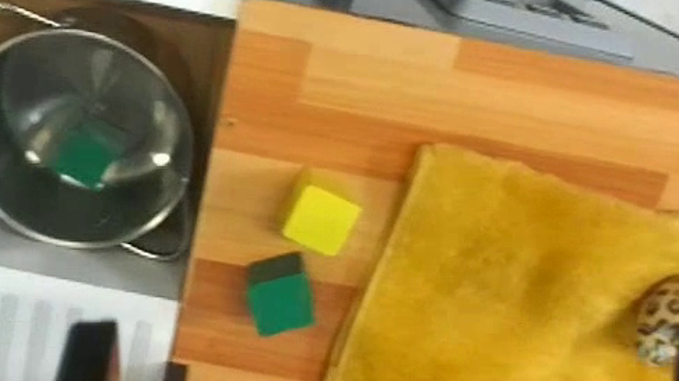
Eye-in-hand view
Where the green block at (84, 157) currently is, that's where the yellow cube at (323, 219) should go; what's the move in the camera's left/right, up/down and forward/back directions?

Left: 13.1 centimetres, then up: 3.9 centimetres, then forward: 9.3 centimetres.

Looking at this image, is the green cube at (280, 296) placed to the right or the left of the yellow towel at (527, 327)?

Left.

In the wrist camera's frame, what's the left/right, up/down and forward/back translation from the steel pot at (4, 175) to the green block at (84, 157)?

Right: 4.1 centimetres, then up: 1.2 centimetres, then forward: 2.5 centimetres.

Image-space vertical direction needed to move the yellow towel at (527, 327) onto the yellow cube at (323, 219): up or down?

Up.

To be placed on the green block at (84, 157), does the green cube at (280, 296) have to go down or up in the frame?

Up.

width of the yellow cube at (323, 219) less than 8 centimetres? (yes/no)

Yes.

